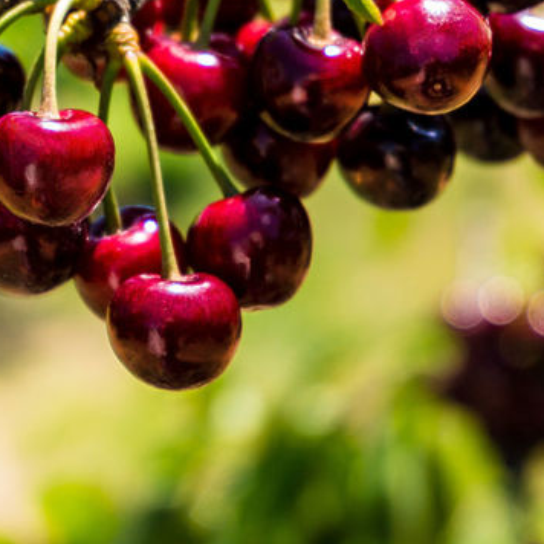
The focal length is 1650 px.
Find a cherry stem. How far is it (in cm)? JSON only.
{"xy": [156, 162], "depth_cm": 30.7}
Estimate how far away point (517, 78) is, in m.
0.331
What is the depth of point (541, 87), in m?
0.329
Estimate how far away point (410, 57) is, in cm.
29.5
